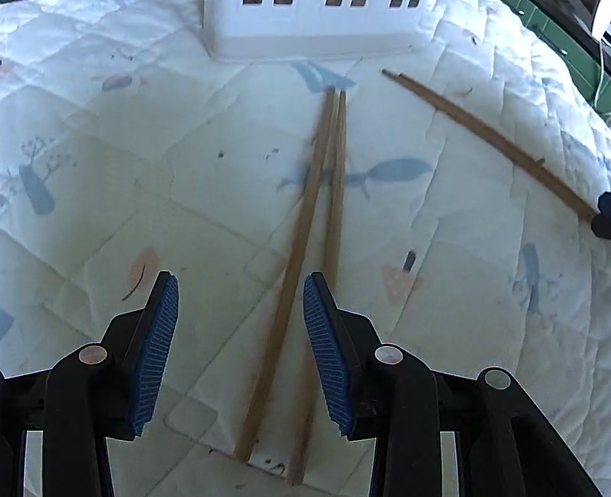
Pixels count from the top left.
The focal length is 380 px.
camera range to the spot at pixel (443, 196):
23.0 centimetres
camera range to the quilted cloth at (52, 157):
18.2 centimetres
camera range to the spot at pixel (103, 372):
7.0 centimetres
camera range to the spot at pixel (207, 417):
14.3 centimetres
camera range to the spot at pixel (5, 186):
16.5 centimetres
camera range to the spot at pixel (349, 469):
14.4 centimetres
